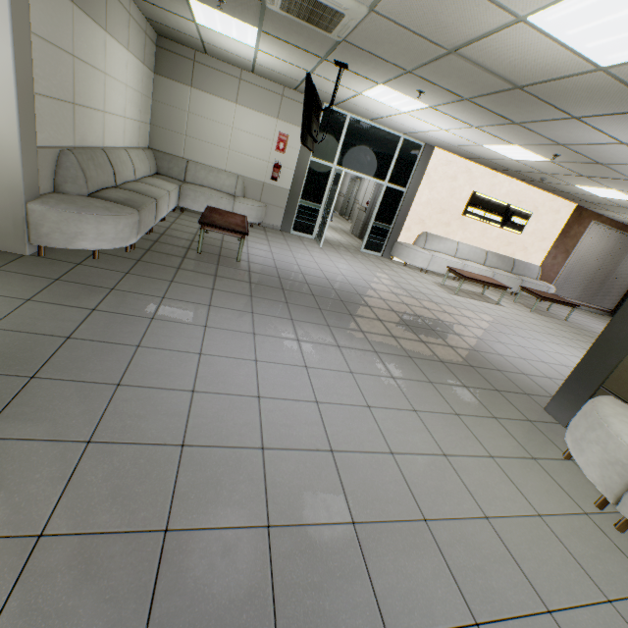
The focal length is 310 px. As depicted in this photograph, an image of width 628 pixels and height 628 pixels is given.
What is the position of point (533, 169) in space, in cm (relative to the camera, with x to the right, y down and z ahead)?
(527, -348, 754)

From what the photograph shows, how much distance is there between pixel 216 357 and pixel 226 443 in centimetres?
95

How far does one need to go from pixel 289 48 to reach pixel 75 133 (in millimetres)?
3359

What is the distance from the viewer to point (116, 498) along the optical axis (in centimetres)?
157

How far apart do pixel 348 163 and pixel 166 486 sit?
865 centimetres

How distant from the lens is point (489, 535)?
201 centimetres

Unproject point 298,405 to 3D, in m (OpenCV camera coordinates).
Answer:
(-0.12, 0.75, 2.57)

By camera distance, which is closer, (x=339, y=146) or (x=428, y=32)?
(x=428, y=32)

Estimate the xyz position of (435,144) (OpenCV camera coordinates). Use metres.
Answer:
(3.23, -4.51, 8.38)

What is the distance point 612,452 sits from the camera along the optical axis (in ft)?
8.09

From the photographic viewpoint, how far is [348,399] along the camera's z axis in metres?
2.84

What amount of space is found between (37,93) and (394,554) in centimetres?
505

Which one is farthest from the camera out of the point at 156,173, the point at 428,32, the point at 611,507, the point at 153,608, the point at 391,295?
the point at 156,173

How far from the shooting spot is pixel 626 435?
247 centimetres

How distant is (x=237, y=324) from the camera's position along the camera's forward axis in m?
3.47

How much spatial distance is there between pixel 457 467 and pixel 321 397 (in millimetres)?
1201

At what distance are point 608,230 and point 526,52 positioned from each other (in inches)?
460

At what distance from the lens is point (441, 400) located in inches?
129

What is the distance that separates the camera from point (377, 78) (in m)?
4.96

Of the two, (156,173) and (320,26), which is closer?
(320,26)

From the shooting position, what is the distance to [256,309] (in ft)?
12.9

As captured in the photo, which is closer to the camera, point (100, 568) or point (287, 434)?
point (100, 568)

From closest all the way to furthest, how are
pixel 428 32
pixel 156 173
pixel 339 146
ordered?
pixel 428 32 → pixel 156 173 → pixel 339 146
